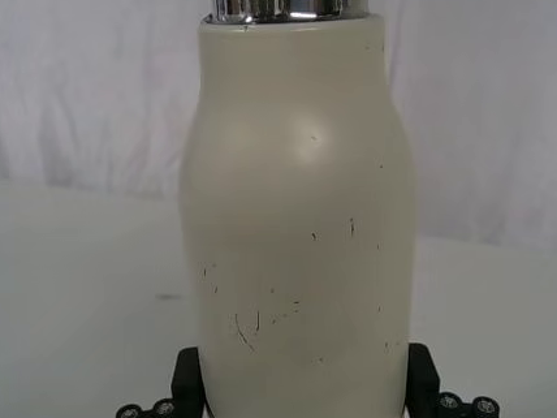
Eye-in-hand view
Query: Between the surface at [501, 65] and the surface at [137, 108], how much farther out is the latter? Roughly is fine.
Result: 17cm
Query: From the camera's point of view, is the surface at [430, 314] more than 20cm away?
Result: yes
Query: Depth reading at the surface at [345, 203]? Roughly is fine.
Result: 12cm
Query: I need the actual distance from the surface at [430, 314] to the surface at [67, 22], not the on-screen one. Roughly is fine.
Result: 52cm
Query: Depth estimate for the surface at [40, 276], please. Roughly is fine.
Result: 44cm
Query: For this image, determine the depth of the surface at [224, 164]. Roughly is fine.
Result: 12cm
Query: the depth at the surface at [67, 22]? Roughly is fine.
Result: 60cm
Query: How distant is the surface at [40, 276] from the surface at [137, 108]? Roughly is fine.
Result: 25cm
